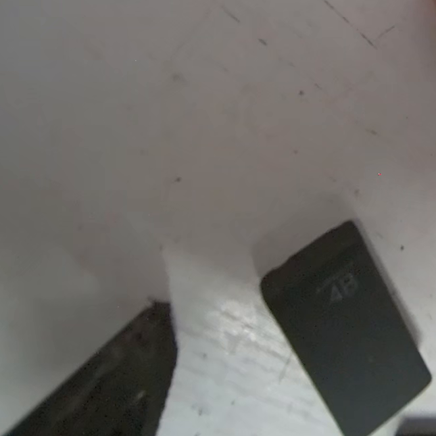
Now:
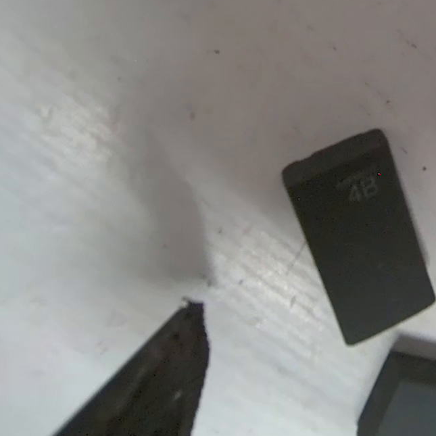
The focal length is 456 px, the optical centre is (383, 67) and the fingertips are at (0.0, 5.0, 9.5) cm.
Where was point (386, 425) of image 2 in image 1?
out of view
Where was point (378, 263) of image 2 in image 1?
[369, 356]
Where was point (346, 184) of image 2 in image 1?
[325, 286]
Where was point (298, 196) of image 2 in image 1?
[278, 308]
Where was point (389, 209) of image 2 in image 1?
[371, 301]
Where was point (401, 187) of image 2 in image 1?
[382, 271]
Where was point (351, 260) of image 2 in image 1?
[341, 360]
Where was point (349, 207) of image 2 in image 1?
[332, 308]
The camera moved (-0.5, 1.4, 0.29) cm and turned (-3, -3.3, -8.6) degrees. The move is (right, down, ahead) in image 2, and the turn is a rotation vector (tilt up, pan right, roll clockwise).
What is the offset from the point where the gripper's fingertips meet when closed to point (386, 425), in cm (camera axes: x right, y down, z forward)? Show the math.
Match in image 1: out of view, so can't triangulate
Estimated depth ≈ 11.9 cm
Right of the camera ≈ 0.1 cm
Down from the camera ≈ 8.8 cm
From the fingertips = (right, down, depth) - fingertips = (0.1, 8.8, 11.9) - (0.0, 5.0, 9.5) = (0.1, 3.8, 2.4) cm
Would closing now pinch that exact spot? no
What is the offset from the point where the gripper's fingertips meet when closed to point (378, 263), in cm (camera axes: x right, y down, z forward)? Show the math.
Match in image 1: (369, 356)
Lens distortion: small, but non-square pixels can throw off triangulation
Estimated depth ≈ 10.9 cm
Right of the camera ≈ -0.1 cm
Down from the camera ≈ 4.4 cm
From the fingertips = (right, down, depth) - fingertips = (-0.1, 4.4, 10.9) - (0.0, 5.0, 9.5) = (-0.1, -0.6, 1.4) cm
Would closing now pinch that exact spot? no
